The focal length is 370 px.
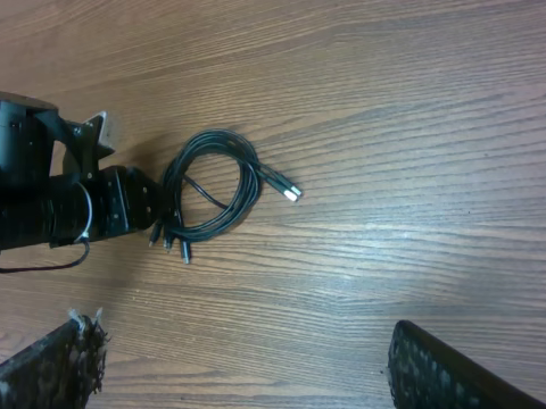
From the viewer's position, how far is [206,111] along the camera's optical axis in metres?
0.458

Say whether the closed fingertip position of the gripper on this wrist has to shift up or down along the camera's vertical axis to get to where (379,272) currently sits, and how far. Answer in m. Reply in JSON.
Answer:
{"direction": "down", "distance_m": 0.031}

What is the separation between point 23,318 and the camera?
521 millimetres

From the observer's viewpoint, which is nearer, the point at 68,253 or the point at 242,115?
the point at 242,115

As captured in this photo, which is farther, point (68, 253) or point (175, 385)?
point (68, 253)

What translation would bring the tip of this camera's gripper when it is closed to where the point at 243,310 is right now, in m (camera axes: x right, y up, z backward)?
(-0.026, -0.083, -0.311)

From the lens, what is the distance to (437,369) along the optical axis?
75mm

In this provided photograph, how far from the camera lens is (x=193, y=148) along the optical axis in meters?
0.437

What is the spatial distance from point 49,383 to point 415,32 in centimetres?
42.4

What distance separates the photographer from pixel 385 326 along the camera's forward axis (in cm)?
35.6

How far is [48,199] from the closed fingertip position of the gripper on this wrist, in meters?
0.281

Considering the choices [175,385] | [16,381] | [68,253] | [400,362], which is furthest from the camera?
[68,253]

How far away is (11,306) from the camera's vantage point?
0.533 metres

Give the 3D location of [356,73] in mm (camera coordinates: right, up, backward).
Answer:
(89, 141, -399)

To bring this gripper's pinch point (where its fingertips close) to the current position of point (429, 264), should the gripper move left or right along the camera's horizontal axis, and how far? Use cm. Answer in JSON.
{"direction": "right", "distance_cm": 15.1}

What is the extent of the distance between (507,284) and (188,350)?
0.330m

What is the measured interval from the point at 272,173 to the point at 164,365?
0.855 feet

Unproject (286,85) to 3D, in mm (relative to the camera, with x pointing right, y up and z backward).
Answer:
(15, 137, -426)

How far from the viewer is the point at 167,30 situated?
0.499 metres

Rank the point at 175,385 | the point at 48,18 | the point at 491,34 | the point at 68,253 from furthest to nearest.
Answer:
the point at 48,18 > the point at 68,253 > the point at 175,385 > the point at 491,34

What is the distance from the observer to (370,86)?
39.2 cm

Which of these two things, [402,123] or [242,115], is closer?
[402,123]

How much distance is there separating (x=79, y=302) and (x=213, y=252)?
0.219 metres

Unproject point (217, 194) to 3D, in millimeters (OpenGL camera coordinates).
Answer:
(-66, 12, -436)

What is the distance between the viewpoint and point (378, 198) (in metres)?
0.374

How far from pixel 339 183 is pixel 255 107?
0.451ft

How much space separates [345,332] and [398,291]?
0.066 m
